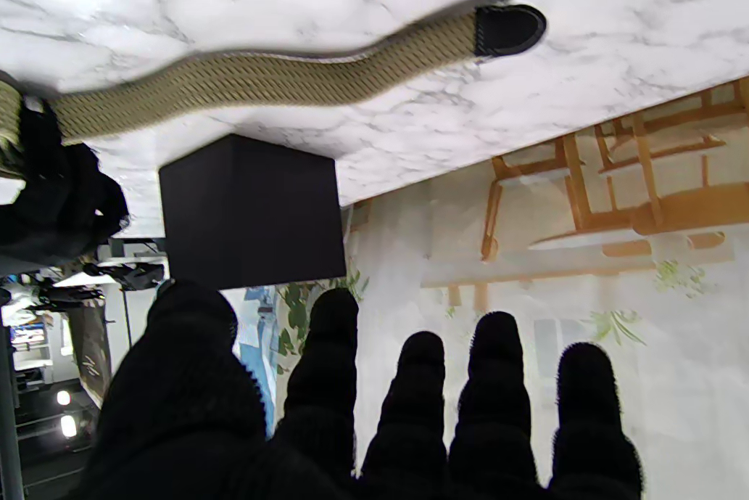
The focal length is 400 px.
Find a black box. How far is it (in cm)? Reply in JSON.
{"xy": [248, 191], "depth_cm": 38.5}
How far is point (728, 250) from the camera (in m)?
0.522
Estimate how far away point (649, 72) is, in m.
0.334
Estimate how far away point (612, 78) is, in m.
0.340
